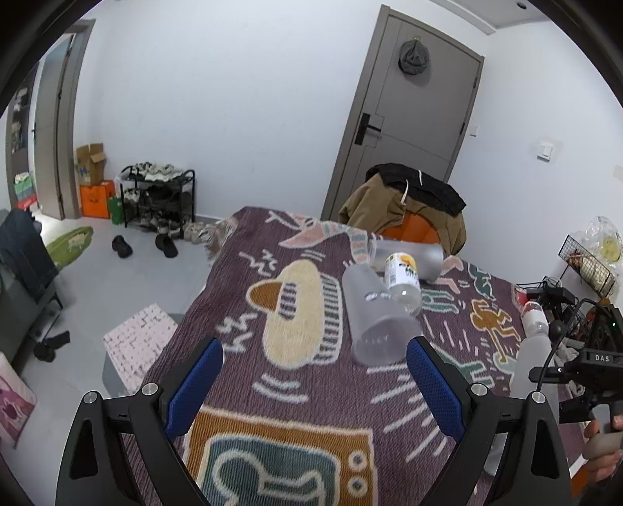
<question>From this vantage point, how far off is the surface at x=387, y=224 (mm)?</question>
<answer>About 1127 mm from the camera.</answer>
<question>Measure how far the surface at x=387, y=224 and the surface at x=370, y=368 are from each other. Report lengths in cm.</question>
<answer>I'd say 94.6 cm.</answer>
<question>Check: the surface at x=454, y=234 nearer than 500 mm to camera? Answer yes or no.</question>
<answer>no</answer>
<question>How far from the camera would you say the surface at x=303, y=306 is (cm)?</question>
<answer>It's 34.6 cm away.</answer>
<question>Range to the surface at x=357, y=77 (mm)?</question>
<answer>1313 mm or so.</answer>
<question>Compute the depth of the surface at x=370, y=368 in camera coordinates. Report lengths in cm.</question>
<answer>I'd estimate 27.4 cm.</answer>
